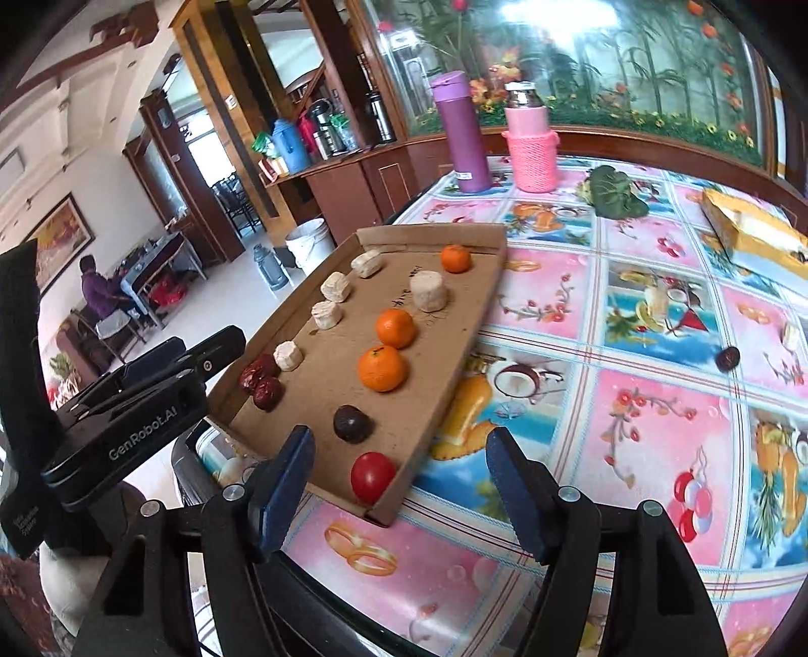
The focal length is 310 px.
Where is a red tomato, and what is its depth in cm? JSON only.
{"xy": [374, 471], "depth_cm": 16.4}
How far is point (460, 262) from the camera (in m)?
0.30
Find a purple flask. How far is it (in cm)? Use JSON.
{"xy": [450, 90], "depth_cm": 35.4}
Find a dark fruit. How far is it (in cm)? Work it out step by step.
Position in the image: (352, 425)
Edge pixels: (335, 413), (368, 437)
Size in the image = √((368 − 335)² + (437 − 413)²) = 41 px
Physical size ≈ 2.9 cm
Distance from the camera = focal length × physical size / size in the image = 310 × 2.9 / 41 = 21.9 cm
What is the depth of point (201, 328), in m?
2.26
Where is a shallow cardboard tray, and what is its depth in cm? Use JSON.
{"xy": [408, 414], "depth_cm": 21.9}
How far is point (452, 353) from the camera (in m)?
0.25
